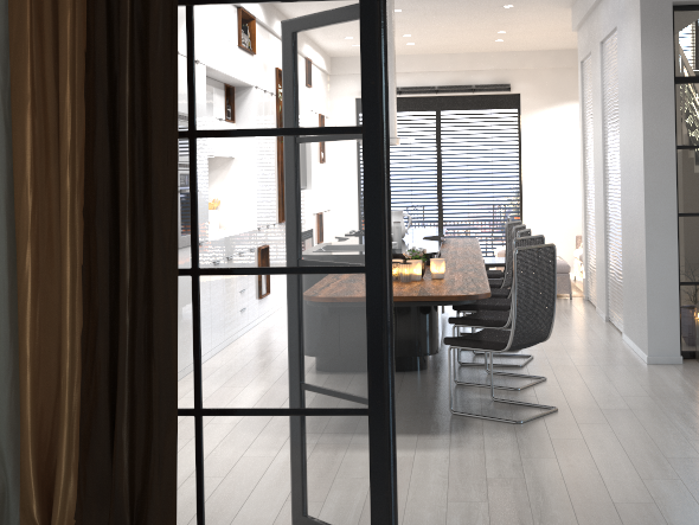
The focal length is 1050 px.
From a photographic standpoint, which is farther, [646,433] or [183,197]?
[646,433]

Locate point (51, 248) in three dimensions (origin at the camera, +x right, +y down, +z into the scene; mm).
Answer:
(-1038, -51, 3686)

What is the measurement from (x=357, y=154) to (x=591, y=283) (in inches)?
320

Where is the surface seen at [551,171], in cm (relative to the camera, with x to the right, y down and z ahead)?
(312, -141, 1609)

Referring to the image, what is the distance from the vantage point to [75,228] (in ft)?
12.0

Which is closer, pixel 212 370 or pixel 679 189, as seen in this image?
pixel 212 370

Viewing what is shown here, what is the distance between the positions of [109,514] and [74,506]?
0.48 feet

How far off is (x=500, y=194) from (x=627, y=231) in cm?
791

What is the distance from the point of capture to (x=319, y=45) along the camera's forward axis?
151 inches

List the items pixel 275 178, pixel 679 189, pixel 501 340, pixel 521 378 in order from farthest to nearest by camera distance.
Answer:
pixel 679 189, pixel 521 378, pixel 501 340, pixel 275 178

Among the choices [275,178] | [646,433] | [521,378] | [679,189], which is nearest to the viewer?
[275,178]

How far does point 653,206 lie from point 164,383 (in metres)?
5.22

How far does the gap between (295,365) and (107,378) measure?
27.1 inches

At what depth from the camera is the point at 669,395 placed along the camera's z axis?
268 inches

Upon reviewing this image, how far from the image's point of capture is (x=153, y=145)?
3.54 metres

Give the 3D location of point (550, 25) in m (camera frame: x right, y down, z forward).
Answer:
(2.58, -3.04, 13.25)

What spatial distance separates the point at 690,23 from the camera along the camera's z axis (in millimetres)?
7852

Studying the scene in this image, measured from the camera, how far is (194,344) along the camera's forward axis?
3.96 m

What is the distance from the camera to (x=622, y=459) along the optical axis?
17.5ft

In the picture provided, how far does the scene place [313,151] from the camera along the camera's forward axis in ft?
12.7

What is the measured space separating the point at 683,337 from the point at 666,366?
15.9 inches

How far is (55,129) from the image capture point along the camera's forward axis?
3.65 meters

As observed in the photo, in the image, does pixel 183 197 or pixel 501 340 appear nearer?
pixel 183 197
